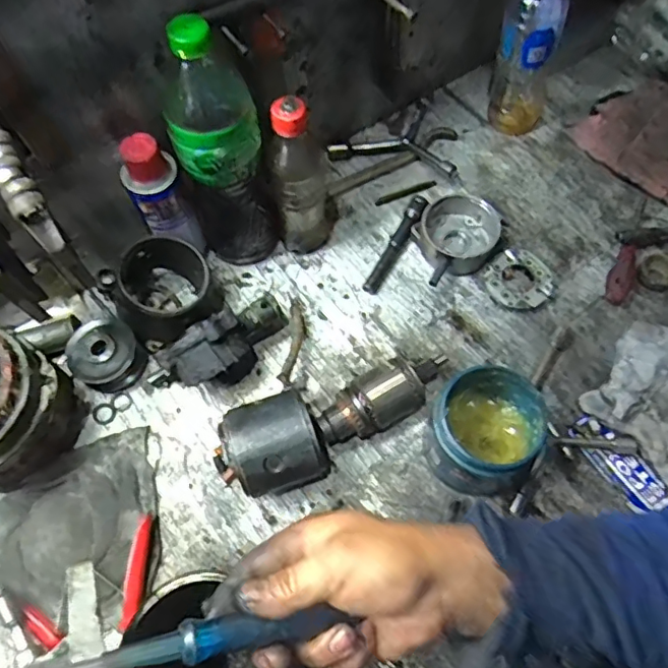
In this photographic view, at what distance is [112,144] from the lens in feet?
1.668

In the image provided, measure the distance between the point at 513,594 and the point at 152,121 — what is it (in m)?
0.458

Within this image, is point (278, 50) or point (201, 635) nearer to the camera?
point (201, 635)

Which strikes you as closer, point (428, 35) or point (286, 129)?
point (286, 129)

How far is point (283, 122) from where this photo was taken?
0.485 meters

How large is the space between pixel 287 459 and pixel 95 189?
311 mm

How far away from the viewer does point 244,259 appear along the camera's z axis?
63.5 centimetres

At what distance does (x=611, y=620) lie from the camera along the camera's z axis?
0.340 m

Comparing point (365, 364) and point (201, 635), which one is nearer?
point (201, 635)

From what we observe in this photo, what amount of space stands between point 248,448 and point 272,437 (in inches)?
0.85

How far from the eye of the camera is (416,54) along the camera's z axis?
0.673 metres

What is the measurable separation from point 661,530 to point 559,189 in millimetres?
429

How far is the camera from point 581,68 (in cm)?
75.6

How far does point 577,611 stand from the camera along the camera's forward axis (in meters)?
0.337

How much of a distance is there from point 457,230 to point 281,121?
257mm

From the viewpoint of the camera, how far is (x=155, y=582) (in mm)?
511

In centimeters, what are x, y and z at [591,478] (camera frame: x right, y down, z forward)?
(23.9, 13.4, 54.0)

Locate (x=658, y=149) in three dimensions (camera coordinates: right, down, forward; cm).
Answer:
(38.4, -21.8, 68.1)

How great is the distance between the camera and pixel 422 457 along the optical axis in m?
0.550

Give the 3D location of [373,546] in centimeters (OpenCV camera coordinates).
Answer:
(2.2, 11.8, 32.3)

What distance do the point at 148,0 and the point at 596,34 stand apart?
600 mm

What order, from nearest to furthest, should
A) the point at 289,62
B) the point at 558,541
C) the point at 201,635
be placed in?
the point at 201,635 < the point at 558,541 < the point at 289,62

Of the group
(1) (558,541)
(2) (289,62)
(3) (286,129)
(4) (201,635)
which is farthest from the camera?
(2) (289,62)
